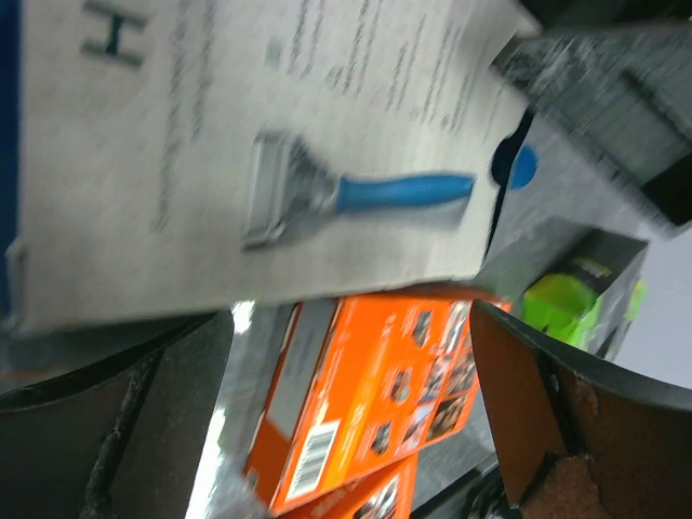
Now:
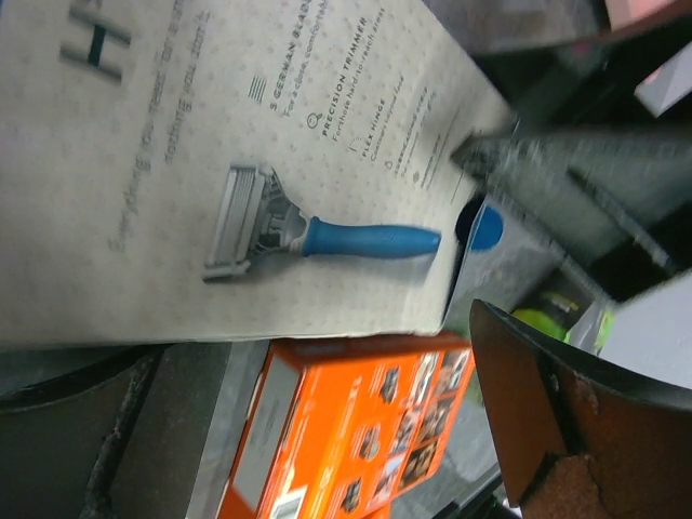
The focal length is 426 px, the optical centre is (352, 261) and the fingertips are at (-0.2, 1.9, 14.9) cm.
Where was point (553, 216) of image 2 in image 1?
[603, 128]
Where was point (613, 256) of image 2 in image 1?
[674, 173]
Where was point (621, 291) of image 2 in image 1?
[681, 211]
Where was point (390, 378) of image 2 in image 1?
[423, 322]
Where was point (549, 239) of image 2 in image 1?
[599, 155]
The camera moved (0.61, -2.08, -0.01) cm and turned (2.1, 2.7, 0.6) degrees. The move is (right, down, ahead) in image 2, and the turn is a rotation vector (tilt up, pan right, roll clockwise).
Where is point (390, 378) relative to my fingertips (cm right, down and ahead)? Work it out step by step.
In image 1: (423, 322)
Lens distortion: small
With the camera's turn undone = (423, 322) rotated by (-2.1, -2.7, -0.6) degrees = (404, 337)
Disparity in y = 337 - 378 = -41 px
Pixels from centre = 337 - 261 = 76 px
Depth = (focal length · move down - pixels from centre · move ahead) / disparity = (426 · (-2.08) - 76 · (-0.01)) / (-41) = (-886.08 - (-0.76)) / (-41) = -885.32 / (-41) = 21.6 cm
Right of the camera = (x - centre x) · depth / focal length = (390 - 352) · 21.6 / 426 = 1.9 cm
Down from the camera = (y - centre y) · depth / focal length = (378 - 261) · 21.6 / 426 = 5.9 cm
Offset = (right, down, depth) - fingertips = (1.9, 5.9, 21.6) - (-0.2, 1.9, 14.9) = (2.1, 4.0, 6.7) cm
Is that point where the fingertips would close? no
